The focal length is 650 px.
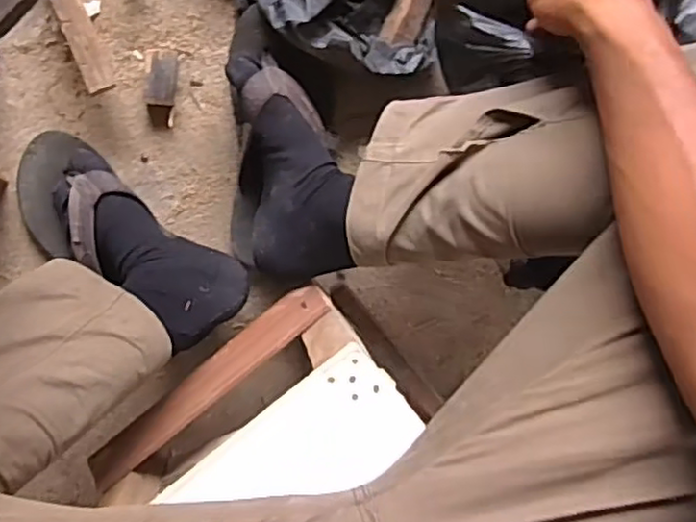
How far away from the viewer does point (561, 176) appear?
498 mm

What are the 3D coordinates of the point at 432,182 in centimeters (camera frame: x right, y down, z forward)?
(6.2, -6.6, 54.3)

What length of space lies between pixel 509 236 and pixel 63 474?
0.538 metres

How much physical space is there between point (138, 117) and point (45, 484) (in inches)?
16.76

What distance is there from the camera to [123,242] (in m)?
0.595

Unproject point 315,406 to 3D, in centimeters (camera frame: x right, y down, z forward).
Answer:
(-3.0, 10.6, 52.7)

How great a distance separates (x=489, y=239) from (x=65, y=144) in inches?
16.35

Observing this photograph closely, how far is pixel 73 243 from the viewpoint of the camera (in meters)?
0.621

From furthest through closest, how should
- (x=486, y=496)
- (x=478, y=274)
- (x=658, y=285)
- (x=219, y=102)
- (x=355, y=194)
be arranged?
1. (x=478, y=274)
2. (x=219, y=102)
3. (x=355, y=194)
4. (x=486, y=496)
5. (x=658, y=285)

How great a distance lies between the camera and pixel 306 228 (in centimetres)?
59.6

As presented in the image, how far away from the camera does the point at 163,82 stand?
0.624m

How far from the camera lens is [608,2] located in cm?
44.6

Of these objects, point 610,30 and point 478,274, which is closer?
point 610,30

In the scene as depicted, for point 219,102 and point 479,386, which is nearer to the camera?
point 479,386

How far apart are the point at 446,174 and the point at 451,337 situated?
0.882 ft

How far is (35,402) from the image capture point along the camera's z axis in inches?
18.10

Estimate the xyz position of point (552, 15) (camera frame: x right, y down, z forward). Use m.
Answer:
(0.140, -0.177, 0.486)

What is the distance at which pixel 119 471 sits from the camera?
0.626 metres

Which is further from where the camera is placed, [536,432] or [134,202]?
[134,202]

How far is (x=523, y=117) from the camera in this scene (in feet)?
1.713

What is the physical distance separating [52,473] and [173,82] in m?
0.453

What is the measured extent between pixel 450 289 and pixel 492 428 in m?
0.324

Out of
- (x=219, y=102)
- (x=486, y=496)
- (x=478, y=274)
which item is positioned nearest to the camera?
(x=486, y=496)
